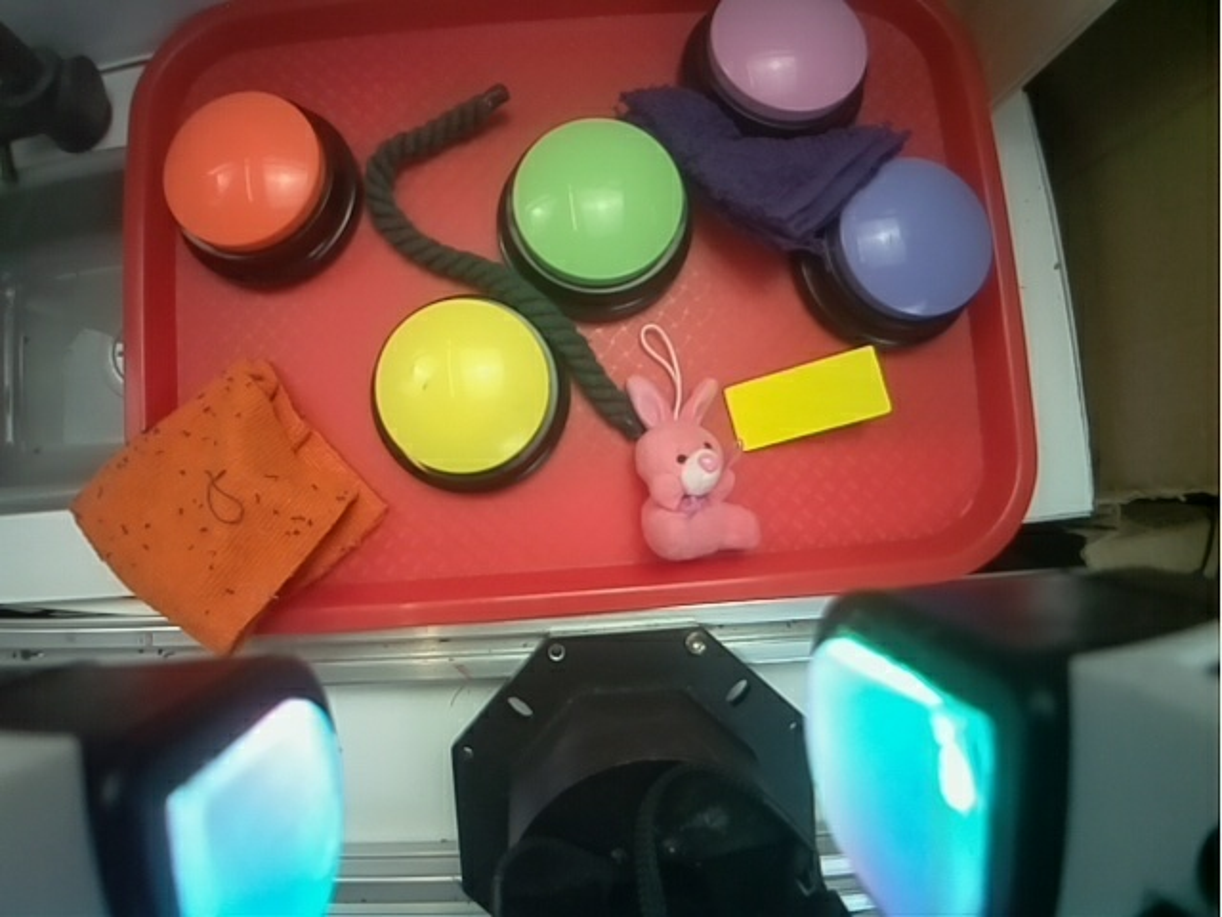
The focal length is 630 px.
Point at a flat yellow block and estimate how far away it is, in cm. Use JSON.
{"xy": [808, 398], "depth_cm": 28.0}
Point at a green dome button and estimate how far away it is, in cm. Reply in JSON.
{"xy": [594, 201], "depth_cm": 26.5}
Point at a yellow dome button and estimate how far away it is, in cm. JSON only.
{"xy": [466, 384], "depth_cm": 26.1}
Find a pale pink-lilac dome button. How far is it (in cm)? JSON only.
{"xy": [778, 54], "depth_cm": 26.9}
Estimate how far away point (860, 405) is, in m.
0.28
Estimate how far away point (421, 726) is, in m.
0.29
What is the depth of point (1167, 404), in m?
0.27
